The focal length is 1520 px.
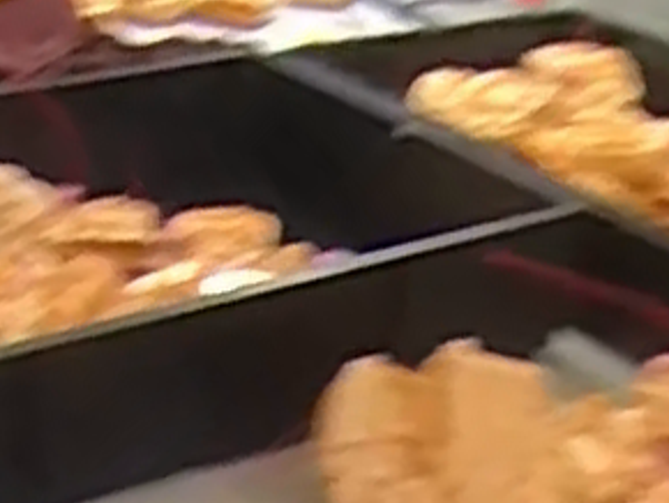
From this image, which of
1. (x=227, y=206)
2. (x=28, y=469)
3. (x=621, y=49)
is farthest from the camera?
(x=621, y=49)

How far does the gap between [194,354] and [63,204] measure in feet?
0.922

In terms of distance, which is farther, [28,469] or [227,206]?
[227,206]

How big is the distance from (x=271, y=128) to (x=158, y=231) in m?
0.107

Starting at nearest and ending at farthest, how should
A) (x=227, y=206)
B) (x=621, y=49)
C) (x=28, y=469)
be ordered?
(x=28, y=469) → (x=227, y=206) → (x=621, y=49)

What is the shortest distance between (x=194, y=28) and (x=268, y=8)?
11.4 cm

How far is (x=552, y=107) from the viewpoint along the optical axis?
1.113 metres

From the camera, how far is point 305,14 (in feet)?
5.354

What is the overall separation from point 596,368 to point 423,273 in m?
0.165

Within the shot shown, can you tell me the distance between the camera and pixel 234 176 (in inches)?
40.79

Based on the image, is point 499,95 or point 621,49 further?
point 621,49

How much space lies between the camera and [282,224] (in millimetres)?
1016

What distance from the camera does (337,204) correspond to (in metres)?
1.019

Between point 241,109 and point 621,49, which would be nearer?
point 241,109

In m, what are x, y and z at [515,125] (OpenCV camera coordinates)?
(0.123, -0.086, 1.072)

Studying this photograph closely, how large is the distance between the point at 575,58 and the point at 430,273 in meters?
0.515

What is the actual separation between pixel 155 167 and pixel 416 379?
340 millimetres

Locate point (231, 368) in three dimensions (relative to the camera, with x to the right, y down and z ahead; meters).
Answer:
(-0.051, 0.058, 0.758)

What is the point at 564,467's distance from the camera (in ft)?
2.478

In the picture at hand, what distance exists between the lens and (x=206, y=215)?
100.4 cm

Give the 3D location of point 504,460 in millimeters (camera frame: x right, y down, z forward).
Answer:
(81, 100, 743)

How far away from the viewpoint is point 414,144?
3.319 feet

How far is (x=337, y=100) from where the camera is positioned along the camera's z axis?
102.1 centimetres
